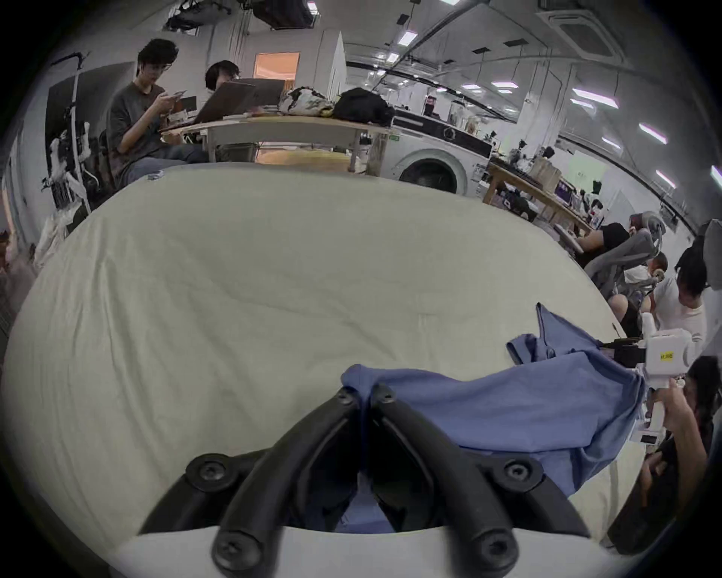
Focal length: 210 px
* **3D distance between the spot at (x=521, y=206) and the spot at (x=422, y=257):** 412 centimeters
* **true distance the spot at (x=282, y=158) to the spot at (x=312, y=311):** 132 centimeters
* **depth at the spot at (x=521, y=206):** 301 centimeters
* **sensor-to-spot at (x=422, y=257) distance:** 36 centimeters
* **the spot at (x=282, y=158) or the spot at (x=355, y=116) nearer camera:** the spot at (x=355, y=116)
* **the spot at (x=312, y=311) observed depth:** 24 centimeters
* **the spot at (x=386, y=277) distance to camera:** 30 centimeters
